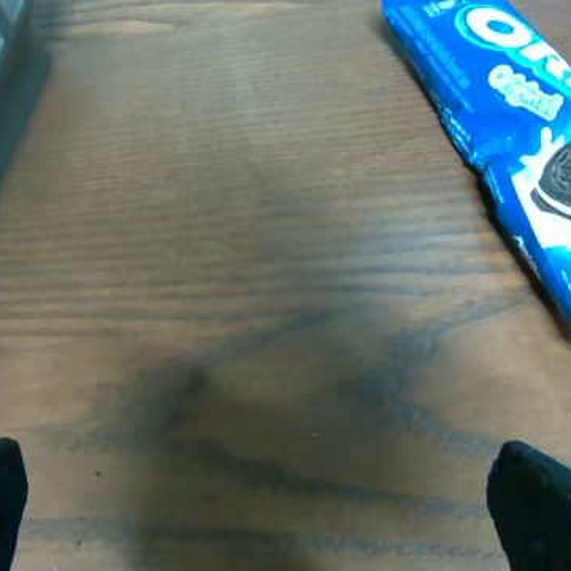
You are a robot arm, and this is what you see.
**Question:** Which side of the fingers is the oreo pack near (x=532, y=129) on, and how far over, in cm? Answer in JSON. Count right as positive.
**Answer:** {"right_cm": 10.8}

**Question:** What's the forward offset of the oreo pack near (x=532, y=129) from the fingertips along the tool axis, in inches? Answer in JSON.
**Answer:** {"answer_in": 5.2}

